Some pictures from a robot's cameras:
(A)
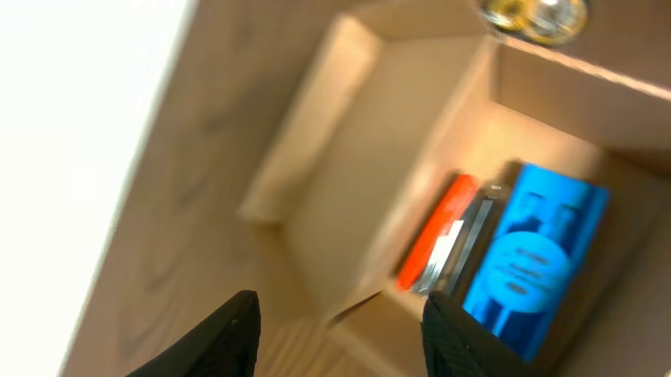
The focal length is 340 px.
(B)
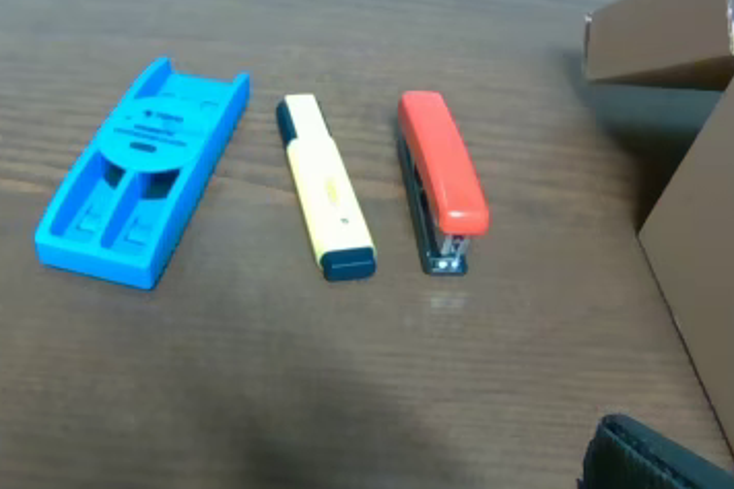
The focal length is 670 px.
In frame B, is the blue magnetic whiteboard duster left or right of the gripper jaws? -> left
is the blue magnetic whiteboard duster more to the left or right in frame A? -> right
